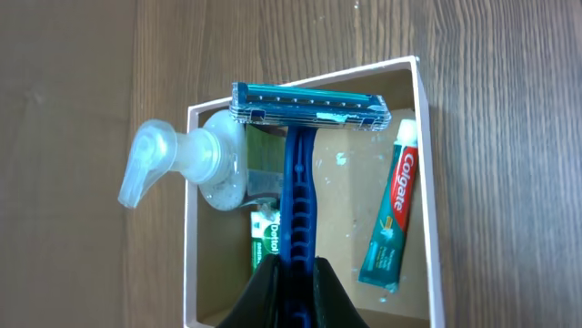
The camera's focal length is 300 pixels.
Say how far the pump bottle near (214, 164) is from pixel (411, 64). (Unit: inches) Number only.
5.7
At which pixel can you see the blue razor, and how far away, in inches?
(298, 182), 3.6 inches
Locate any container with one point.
(341, 228)
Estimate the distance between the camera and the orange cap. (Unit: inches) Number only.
not found
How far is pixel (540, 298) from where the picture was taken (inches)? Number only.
8.3
